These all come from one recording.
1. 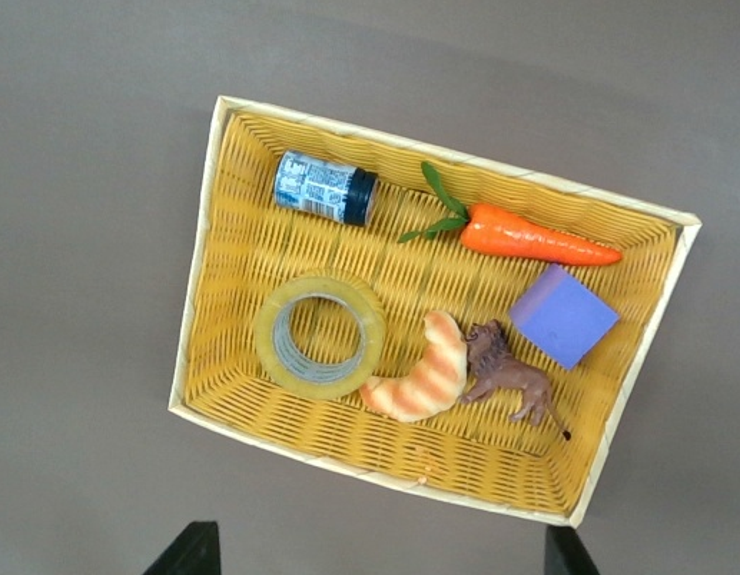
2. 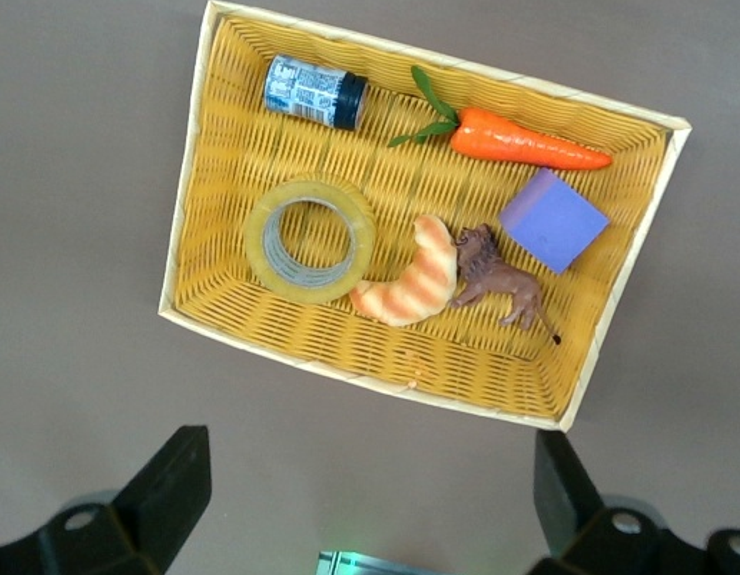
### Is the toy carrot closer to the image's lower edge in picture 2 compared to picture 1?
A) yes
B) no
B

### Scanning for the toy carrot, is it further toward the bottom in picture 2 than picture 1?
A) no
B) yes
A

